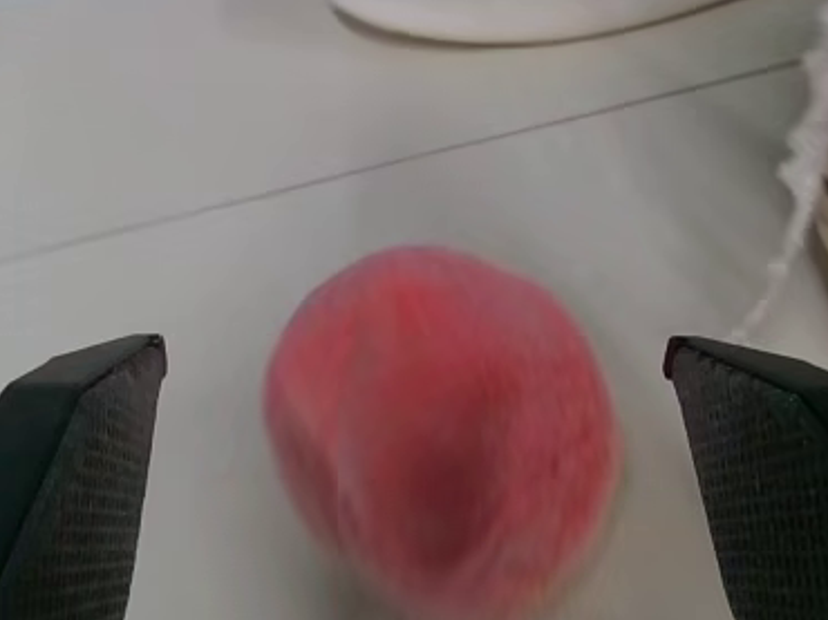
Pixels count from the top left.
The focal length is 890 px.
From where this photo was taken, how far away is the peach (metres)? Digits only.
0.135

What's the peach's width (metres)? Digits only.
0.063

